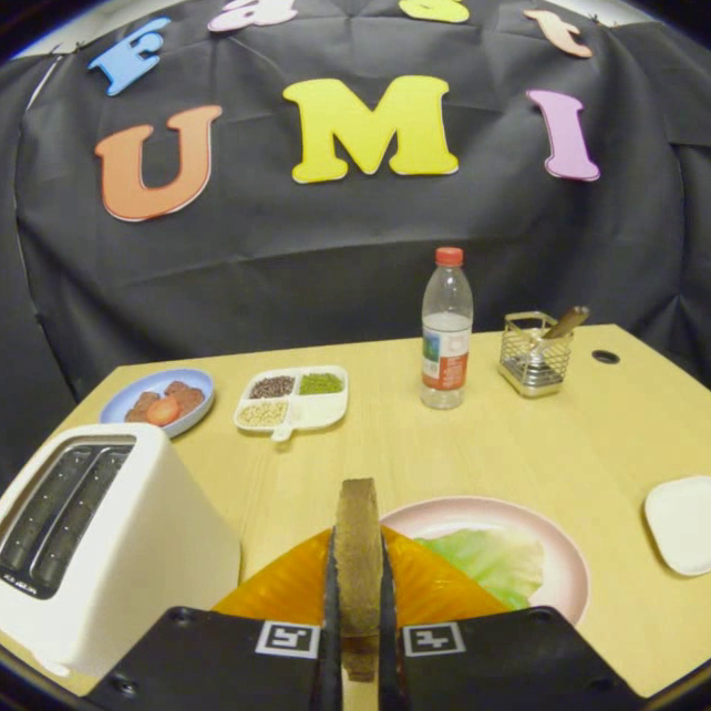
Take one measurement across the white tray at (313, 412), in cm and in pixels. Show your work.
True size ~ 16.1 cm
Opposite edges: (236, 409), (347, 399)
Apparent size = sqrt((347 - 236)**2 + (409 - 399)**2) = 111 px
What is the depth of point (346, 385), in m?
0.522
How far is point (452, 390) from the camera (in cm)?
46.9
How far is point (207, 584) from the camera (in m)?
0.184
